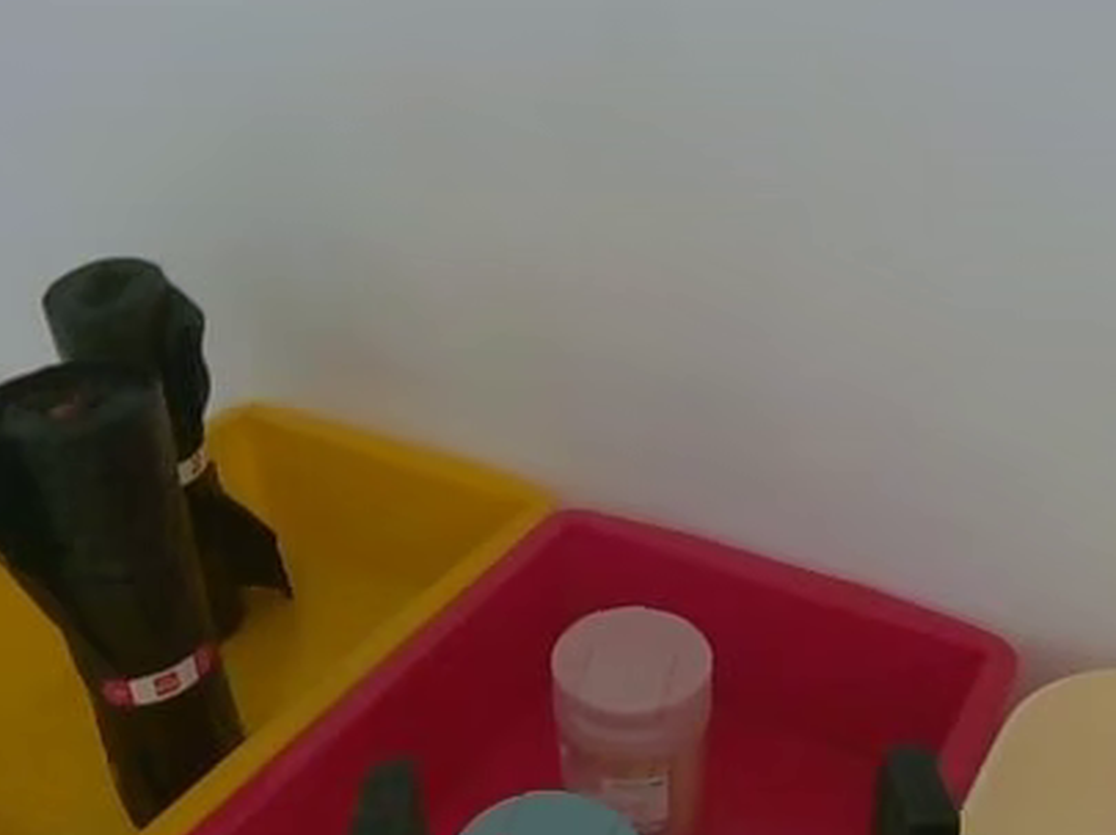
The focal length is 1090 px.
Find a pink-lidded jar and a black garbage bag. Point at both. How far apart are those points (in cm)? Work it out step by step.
Pink-lidded jar: pixel (635, 662), depth ≈ 33.1 cm
Black garbage bag: pixel (114, 310), depth ≈ 37.1 cm
Offset across the image ≈ 21.3 cm
Depth offset = 37.1 - 33.1 = 4.0 cm
Distance = √(offset across the image² + depth offset²) = √(21.3² + 4.0²) = 21.7 cm
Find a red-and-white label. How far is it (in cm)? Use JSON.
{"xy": [180, 676], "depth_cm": 33.9}
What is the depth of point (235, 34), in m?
0.424
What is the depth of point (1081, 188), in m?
0.285
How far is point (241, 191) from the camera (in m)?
0.466
